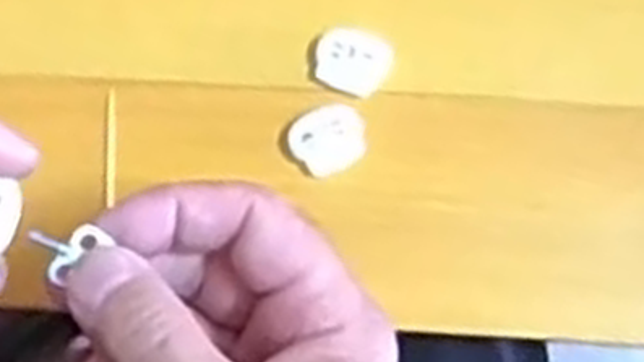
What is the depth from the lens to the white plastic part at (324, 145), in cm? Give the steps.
Edge pixels: (282, 140), (367, 140)
Real size across the view ~ 2.7 cm
Size in pixels = 367 - 282 = 85 px
Focal length ~ 1270 px
Depth = focal length * real size / size in pixels = 1270 * 2.7 / 85 = 40.3 cm
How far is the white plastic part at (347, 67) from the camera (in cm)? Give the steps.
Edge pixels: (309, 63), (394, 63)
Real size across the view ~ 2.7 cm
Size in pixels = 394 - 309 = 85 px
Depth = focal length * real size / size in pixels = 1270 * 2.7 / 85 = 40.3 cm
